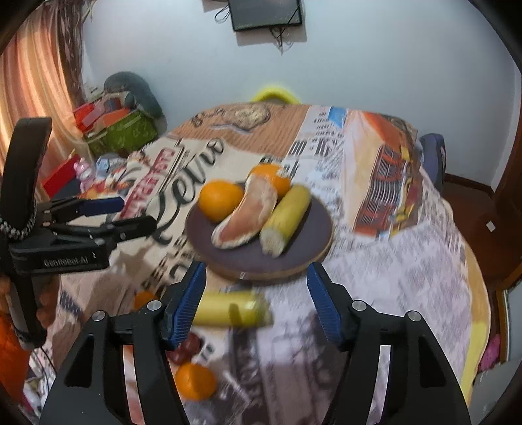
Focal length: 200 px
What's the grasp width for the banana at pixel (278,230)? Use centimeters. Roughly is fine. Roughly 3cm.
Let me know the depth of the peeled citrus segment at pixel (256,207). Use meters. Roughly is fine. Estimated at 0.24m.
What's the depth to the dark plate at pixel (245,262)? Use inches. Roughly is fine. The dark plate at pixel (245,262) sits about 9in away.
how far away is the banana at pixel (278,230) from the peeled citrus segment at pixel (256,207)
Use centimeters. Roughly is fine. It comes to 4cm.
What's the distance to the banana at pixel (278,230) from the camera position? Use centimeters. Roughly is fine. 22cm.
